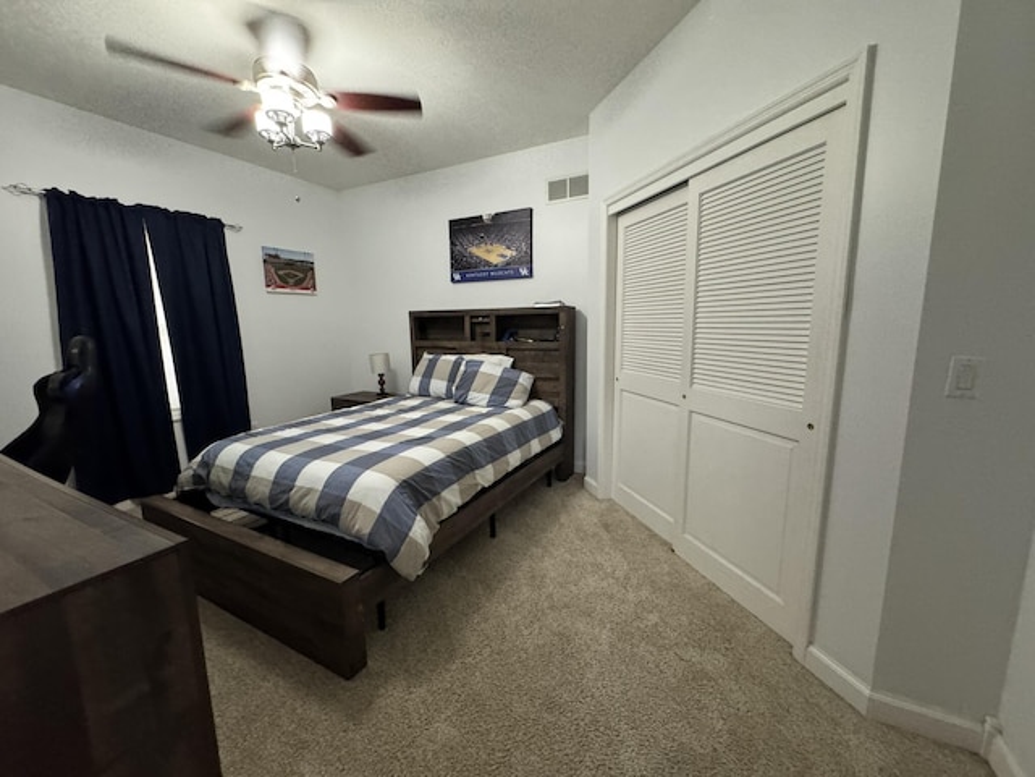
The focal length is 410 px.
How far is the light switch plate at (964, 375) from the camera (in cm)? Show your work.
Edges: (963, 356), (963, 399)
Physical span ≈ 11.8 cm
Span in pixels = 399 - 356 = 43 px
Depth = focal length × physical span / span in pixels = 410 × 11.8 / 43 = 112.5 cm
